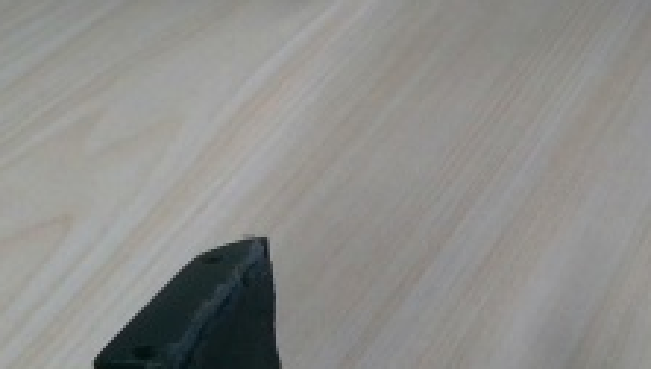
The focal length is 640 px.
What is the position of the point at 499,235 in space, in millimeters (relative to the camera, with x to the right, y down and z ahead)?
(46, 13, 164)

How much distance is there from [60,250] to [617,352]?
0.469 feet

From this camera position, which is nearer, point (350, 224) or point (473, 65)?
point (350, 224)

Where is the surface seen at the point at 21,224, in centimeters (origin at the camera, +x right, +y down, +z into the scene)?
(-7.9, 1.1, 18.3)

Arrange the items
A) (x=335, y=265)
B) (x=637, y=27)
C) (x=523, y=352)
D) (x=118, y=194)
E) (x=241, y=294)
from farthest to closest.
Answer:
(x=637, y=27)
(x=118, y=194)
(x=335, y=265)
(x=523, y=352)
(x=241, y=294)

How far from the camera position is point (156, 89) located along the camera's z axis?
0.21 metres

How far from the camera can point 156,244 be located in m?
0.17

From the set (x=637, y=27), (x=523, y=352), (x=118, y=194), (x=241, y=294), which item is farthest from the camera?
(x=637, y=27)

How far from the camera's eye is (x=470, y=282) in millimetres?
156

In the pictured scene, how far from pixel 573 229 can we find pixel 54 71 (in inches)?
6.52

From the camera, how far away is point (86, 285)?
0.553ft

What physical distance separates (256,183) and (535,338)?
0.09 metres

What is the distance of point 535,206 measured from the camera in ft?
0.55

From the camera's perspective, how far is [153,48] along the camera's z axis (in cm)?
22.1

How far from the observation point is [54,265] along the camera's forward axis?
0.17 meters

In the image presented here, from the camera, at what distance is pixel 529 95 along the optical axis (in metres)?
0.19

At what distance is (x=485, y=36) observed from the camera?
211mm

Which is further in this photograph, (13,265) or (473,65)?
(473,65)

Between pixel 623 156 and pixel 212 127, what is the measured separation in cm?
12.0

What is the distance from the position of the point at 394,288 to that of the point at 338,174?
4.0cm

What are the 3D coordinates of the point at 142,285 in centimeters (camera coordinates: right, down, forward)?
(-4.5, 2.6, 16.7)

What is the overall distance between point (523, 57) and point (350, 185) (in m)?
0.07

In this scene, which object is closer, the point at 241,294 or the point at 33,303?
the point at 241,294
